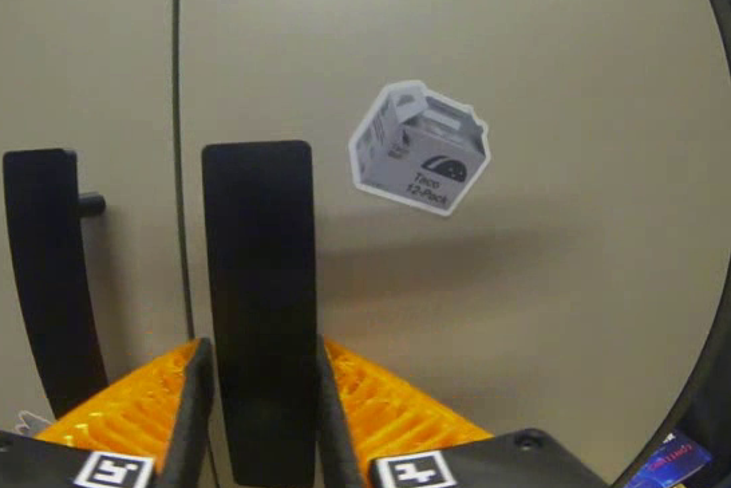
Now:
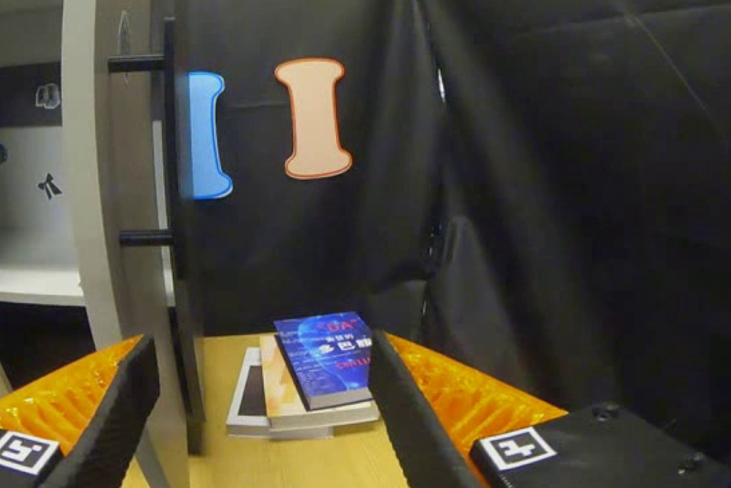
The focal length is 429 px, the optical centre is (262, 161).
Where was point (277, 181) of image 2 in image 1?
hidden
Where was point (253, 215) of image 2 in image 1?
hidden
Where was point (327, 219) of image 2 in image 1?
hidden
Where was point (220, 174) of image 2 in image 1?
hidden
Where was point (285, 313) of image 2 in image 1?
hidden
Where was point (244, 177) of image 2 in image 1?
hidden
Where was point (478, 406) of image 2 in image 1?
on the gripper
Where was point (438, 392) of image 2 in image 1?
on the gripper
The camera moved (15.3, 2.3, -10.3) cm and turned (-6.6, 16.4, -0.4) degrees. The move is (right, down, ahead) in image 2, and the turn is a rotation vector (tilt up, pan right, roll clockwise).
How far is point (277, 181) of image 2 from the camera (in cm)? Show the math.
In image 1: hidden, so can't triangulate
Depth by eye ~ 50.8 cm
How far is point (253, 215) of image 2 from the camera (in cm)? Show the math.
In image 1: hidden, so can't triangulate
Depth by eye ~ 50.8 cm
